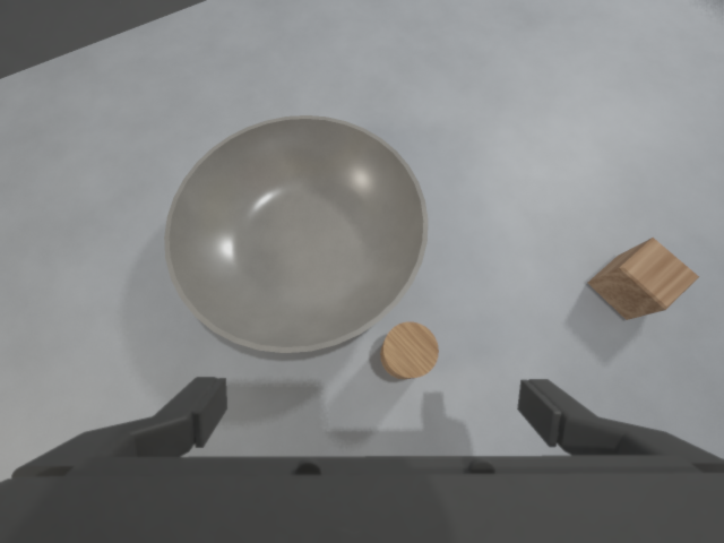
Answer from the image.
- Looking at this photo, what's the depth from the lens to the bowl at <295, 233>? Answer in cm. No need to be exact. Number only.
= 24
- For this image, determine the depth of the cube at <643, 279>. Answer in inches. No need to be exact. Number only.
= 8
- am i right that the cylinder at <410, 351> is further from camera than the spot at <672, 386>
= no
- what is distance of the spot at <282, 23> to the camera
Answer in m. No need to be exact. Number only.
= 0.32
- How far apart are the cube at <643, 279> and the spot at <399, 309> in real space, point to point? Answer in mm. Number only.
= 147
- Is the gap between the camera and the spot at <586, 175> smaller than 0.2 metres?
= no
